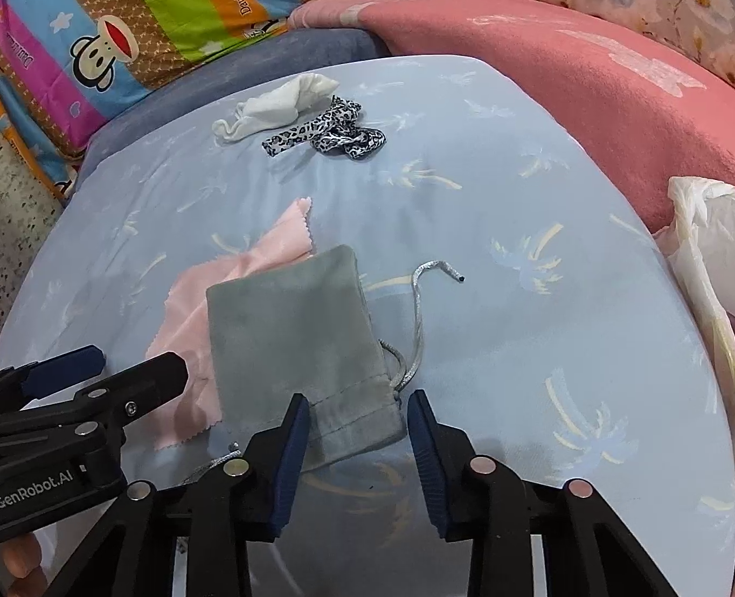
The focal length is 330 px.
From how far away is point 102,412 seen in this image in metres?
0.073

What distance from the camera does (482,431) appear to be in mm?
112

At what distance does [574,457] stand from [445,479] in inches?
2.67

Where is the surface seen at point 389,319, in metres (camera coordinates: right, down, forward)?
(0.009, 0.009, 0.145)

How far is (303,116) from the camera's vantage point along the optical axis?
28.2 cm

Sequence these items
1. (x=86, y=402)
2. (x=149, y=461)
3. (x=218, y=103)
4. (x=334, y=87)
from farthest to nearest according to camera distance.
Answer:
(x=218, y=103), (x=334, y=87), (x=149, y=461), (x=86, y=402)

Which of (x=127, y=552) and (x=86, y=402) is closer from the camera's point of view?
(x=127, y=552)

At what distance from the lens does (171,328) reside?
164mm

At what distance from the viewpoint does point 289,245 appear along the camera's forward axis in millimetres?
164

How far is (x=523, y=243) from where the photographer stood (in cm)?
15.7

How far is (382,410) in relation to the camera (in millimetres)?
115

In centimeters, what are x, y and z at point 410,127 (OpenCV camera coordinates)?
(3.4, -13.5, 23.7)

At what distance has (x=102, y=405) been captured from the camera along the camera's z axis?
74mm

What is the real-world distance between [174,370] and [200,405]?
26 millimetres

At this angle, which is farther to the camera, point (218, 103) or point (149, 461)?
point (218, 103)

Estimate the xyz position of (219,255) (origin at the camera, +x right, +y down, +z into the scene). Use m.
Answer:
(-0.090, -0.028, 0.190)

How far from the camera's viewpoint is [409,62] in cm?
34.2

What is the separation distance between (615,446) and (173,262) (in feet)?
0.865

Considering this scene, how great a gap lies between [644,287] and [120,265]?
1.144 ft

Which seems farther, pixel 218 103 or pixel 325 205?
pixel 218 103

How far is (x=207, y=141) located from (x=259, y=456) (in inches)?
13.19

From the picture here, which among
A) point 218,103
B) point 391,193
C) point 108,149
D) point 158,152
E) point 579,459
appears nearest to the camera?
point 579,459

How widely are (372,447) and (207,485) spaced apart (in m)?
0.064
